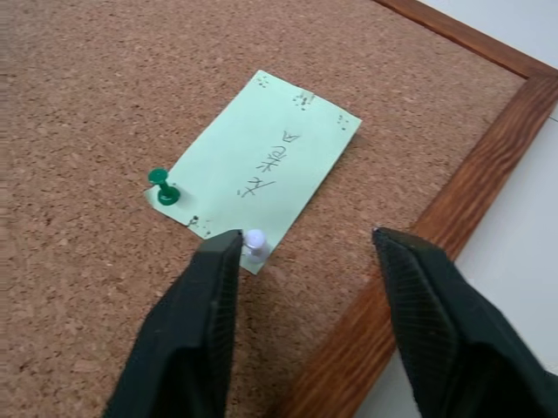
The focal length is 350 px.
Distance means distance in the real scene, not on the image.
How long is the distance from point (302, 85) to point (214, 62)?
0.145ft

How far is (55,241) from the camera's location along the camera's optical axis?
0.113 m

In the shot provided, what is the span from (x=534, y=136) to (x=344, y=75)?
0.091 m

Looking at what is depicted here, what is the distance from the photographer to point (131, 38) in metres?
0.170

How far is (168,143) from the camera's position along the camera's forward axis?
0.138m

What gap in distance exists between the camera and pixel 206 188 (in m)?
0.127

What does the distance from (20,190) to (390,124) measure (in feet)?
0.491

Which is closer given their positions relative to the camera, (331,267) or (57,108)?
(331,267)

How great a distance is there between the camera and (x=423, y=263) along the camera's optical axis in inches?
3.22

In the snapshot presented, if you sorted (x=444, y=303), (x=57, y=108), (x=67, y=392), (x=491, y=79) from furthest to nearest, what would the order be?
(x=491, y=79) > (x=57, y=108) > (x=67, y=392) > (x=444, y=303)

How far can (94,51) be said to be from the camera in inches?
6.39

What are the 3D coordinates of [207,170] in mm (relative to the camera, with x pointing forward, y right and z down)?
(132, -26, -15)

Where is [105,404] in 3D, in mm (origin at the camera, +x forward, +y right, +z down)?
(90, -45, 52)

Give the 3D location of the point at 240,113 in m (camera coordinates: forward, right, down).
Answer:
(0.149, -0.015, -0.042)

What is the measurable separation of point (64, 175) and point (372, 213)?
115 millimetres

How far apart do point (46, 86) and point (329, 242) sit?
138 millimetres

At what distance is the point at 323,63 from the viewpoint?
0.565 ft

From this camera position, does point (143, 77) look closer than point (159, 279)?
No

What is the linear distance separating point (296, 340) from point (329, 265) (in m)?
0.027

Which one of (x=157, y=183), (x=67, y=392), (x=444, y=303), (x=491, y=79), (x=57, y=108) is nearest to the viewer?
(x=444, y=303)

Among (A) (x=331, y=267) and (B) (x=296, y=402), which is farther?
(A) (x=331, y=267)

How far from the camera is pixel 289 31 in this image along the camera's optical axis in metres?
0.184

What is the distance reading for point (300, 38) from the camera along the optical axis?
181 millimetres
